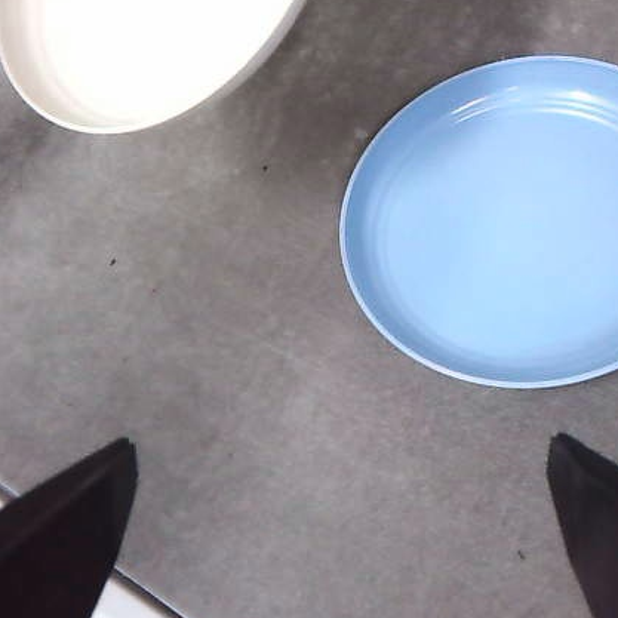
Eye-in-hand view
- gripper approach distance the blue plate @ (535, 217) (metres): 0.259
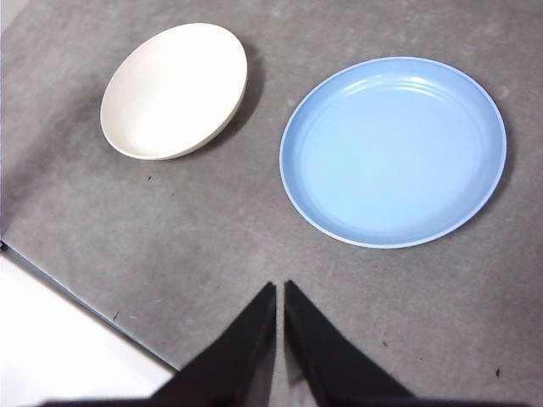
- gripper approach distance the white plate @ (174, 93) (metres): 0.407
